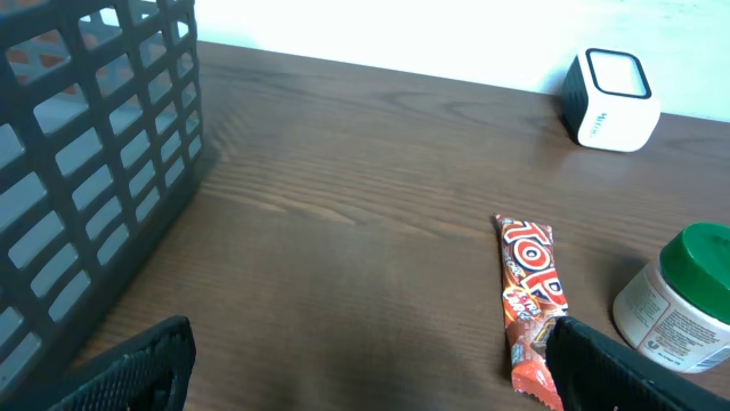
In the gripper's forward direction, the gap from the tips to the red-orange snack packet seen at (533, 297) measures 0.143 m.
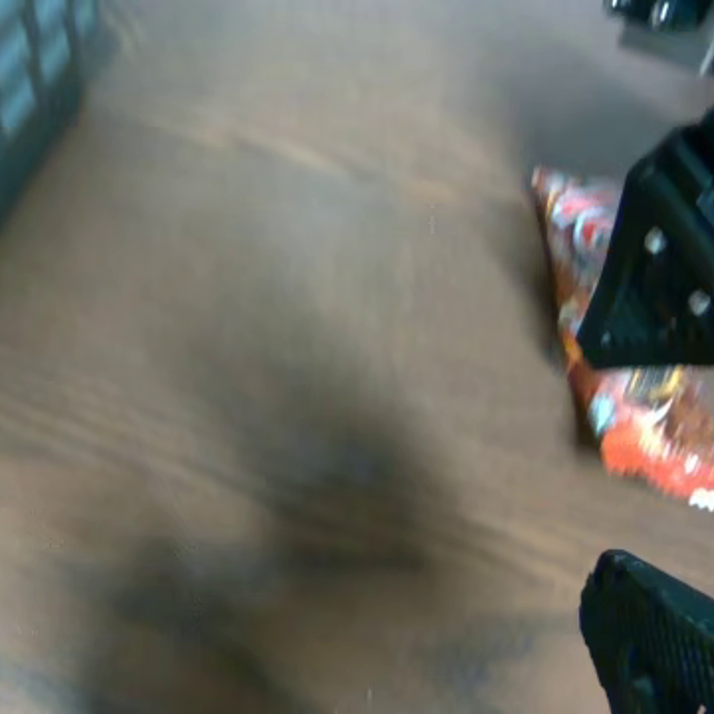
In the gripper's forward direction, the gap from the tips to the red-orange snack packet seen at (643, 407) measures 0.132 m.
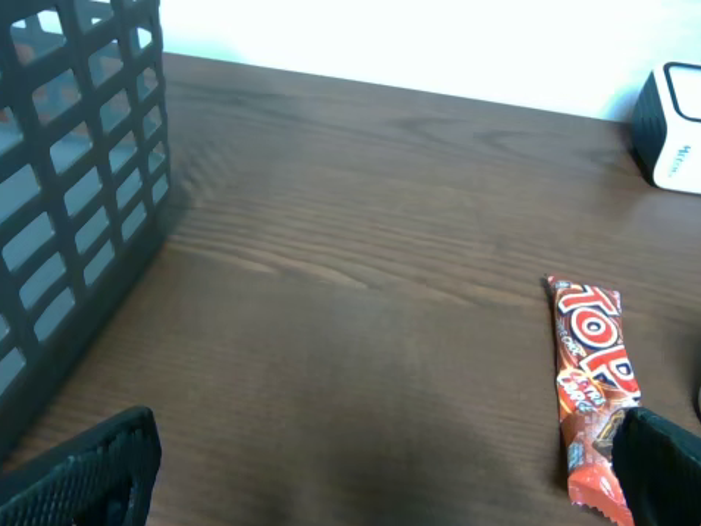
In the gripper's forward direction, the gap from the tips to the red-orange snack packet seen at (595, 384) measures 0.141 m.
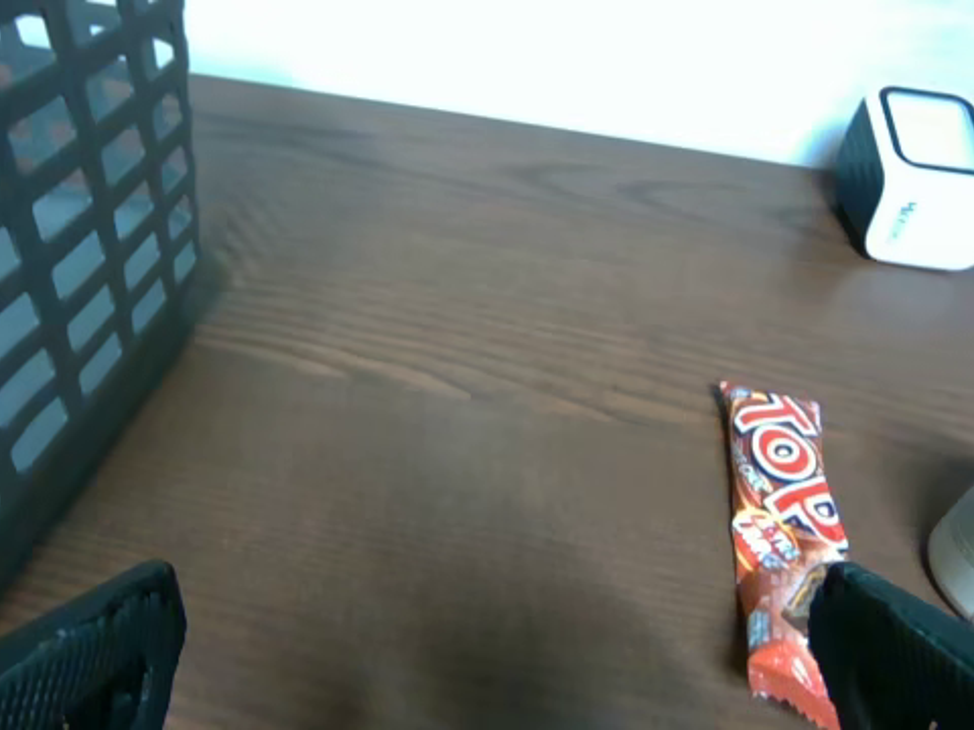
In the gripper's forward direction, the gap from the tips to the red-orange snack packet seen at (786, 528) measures 0.143 m.
